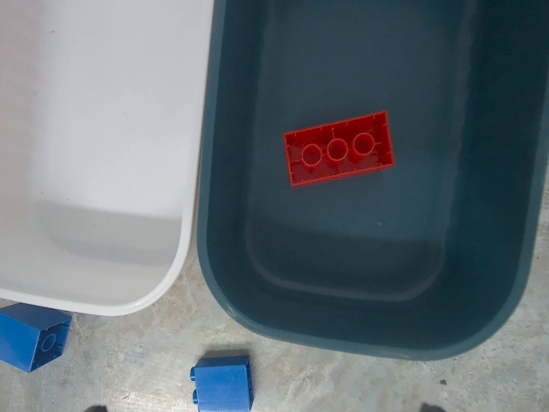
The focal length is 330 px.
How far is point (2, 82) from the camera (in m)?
0.224
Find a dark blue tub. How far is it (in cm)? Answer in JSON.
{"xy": [528, 99], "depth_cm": 15.8}
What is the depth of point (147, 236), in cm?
24.6
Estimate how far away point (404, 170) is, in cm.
21.7
